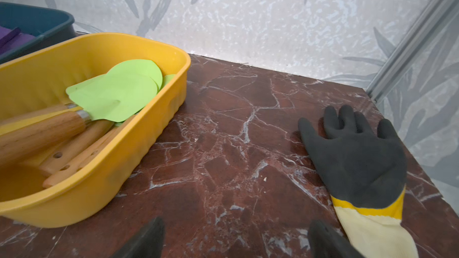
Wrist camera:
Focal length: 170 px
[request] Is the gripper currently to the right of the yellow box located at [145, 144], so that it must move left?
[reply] yep
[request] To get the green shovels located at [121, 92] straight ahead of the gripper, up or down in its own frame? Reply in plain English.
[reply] It's up in the gripper's frame.
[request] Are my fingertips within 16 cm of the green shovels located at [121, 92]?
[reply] nope
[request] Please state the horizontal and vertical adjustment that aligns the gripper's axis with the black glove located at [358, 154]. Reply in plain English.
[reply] The gripper should go 15.6 cm to the right and 3.8 cm down.
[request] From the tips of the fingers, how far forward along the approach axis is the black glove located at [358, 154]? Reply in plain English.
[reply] The black glove located at [358, 154]: 12.0 cm.
